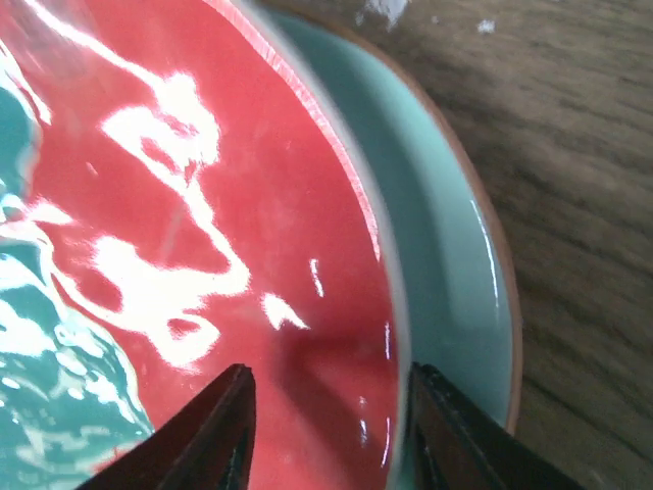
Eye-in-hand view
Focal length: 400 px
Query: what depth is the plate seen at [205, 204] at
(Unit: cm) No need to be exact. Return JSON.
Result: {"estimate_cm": 11}
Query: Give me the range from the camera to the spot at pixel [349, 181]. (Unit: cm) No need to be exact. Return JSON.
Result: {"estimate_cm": 10}
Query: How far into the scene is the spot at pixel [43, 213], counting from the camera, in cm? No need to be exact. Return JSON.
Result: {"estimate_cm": 14}
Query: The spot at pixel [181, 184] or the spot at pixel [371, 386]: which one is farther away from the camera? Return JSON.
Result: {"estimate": "spot at pixel [181, 184]"}
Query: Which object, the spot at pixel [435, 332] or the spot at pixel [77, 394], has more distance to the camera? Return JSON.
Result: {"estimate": "spot at pixel [77, 394]"}
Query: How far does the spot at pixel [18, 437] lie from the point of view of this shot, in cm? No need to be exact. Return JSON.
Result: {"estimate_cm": 13}
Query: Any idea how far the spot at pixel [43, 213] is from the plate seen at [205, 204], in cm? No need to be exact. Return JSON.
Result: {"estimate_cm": 7}
